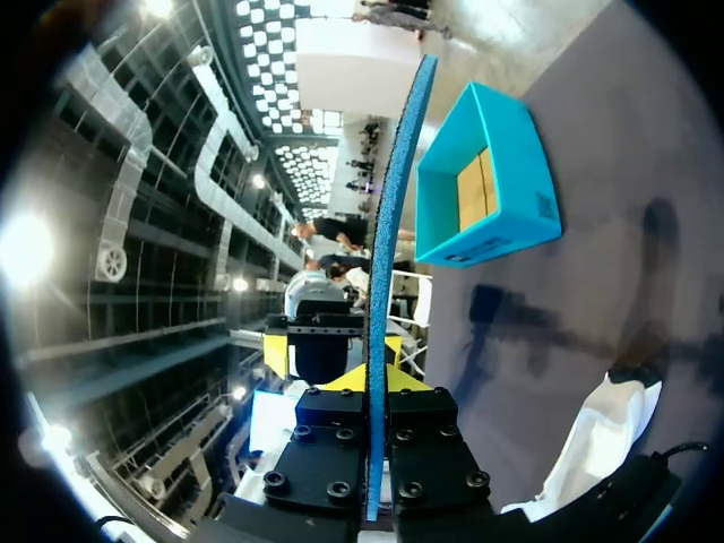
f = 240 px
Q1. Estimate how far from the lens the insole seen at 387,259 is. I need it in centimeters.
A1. 8.3 centimeters

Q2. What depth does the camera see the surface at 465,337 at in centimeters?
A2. 59.2 centimeters

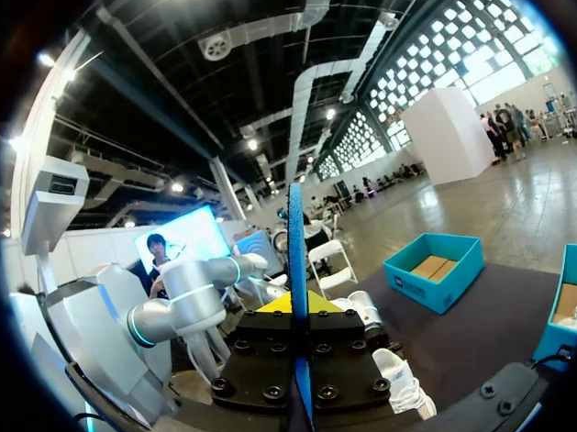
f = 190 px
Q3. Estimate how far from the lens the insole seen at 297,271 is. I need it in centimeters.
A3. 8.9 centimeters

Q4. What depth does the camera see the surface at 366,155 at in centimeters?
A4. 716.8 centimeters

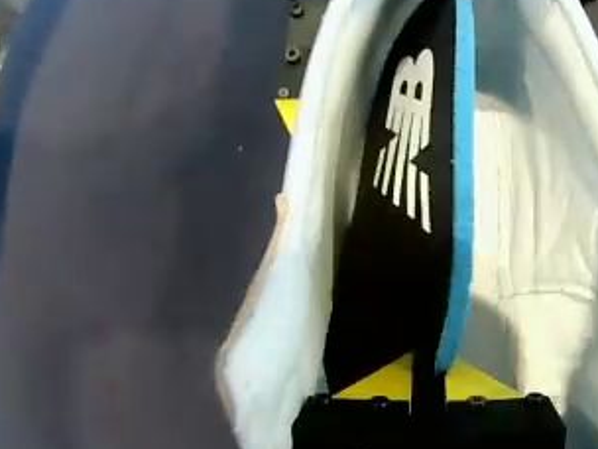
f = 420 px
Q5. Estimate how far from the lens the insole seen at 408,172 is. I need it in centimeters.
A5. 9.7 centimeters

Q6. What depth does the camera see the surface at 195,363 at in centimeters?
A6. 18.3 centimeters

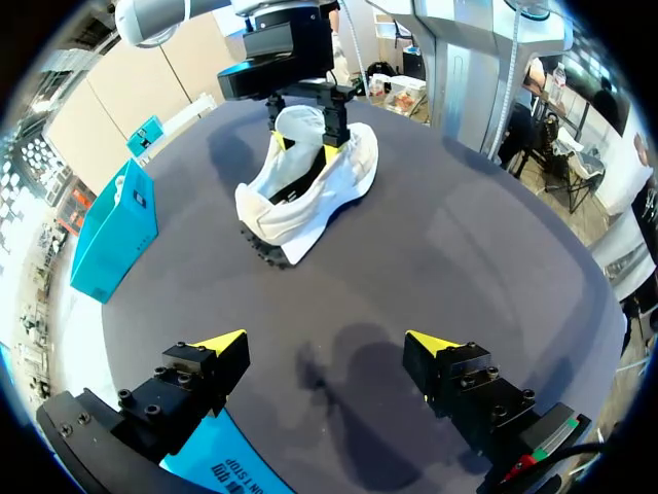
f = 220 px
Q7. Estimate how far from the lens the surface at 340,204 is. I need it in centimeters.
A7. 31.5 centimeters

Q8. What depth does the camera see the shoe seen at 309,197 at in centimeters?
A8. 25.2 centimeters

